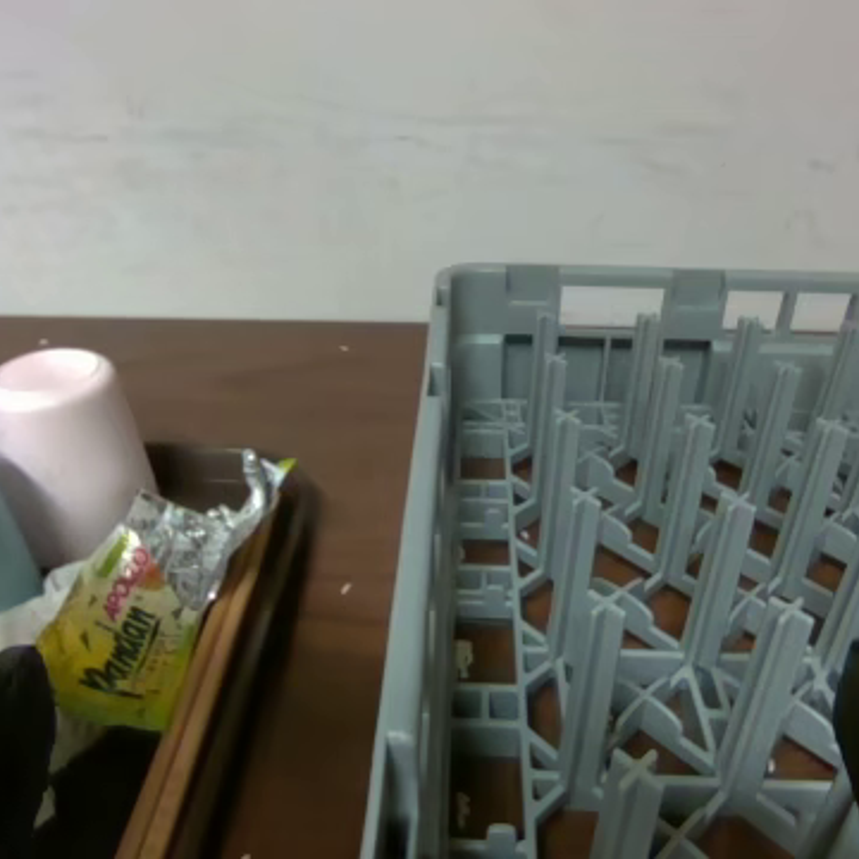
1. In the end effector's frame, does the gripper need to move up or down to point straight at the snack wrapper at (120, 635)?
Down.
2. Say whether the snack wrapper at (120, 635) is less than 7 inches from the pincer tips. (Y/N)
N.
